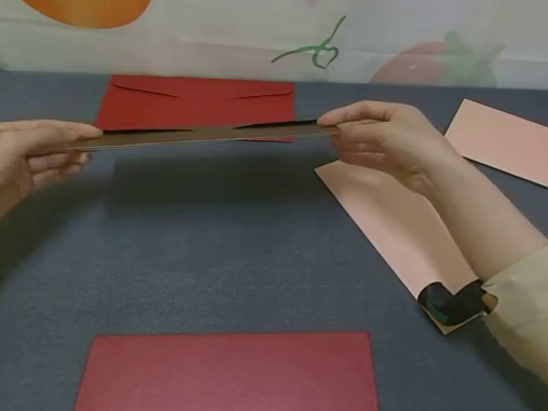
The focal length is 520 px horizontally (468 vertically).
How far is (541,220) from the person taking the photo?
0.51 meters

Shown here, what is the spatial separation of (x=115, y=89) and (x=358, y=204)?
32.7 centimetres

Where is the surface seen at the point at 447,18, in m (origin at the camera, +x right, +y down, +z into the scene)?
(0.197, -0.236, 0.556)

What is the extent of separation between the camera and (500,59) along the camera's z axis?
2.000ft

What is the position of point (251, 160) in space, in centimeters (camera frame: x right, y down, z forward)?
(-2.4, -5.3, 55.5)

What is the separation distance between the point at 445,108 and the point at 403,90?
0.06m

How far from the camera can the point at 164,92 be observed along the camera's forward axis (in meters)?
0.63

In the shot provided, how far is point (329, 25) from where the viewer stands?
56.3 centimetres

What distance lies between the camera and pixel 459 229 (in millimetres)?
392

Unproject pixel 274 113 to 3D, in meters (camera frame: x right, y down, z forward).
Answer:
(0.000, -0.123, 0.616)

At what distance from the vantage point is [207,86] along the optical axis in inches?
24.78

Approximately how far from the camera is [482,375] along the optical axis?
0.42 m

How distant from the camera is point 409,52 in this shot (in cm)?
60.2

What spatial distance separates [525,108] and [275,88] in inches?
12.49

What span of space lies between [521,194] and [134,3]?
1.560 feet

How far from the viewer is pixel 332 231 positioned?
1.668 ft
